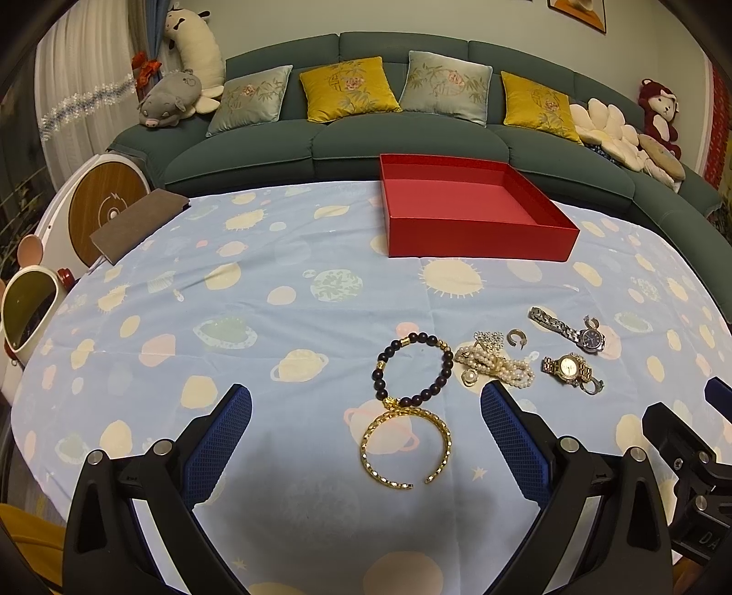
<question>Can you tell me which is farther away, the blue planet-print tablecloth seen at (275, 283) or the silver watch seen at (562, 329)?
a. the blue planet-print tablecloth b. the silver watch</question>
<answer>a</answer>
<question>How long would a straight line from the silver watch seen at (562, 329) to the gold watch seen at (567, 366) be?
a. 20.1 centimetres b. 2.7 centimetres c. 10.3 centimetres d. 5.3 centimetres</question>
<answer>d</answer>
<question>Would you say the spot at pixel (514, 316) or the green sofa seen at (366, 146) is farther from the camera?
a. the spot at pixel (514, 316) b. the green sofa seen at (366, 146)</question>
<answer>b</answer>
